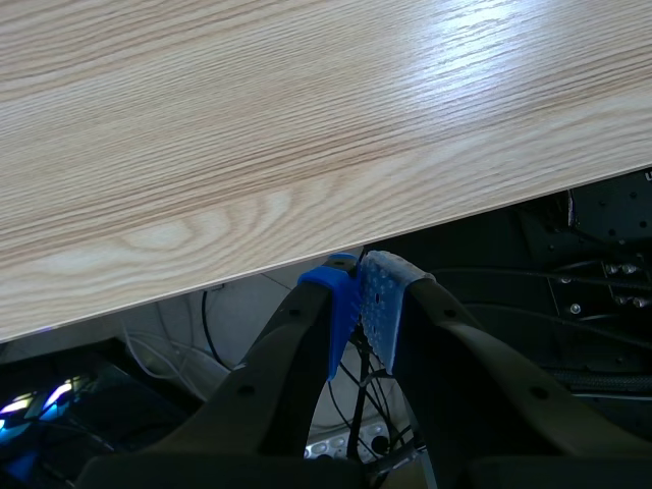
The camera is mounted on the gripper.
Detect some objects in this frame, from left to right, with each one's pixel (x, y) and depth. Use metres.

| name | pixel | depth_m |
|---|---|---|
| white power strip | [331, 444] | 0.880 |
| black cable | [351, 448] | 0.607 |
| black cable | [611, 382] | 0.370 |
| black cable | [615, 282] | 0.367 |
| black cable | [623, 337] | 0.377 |

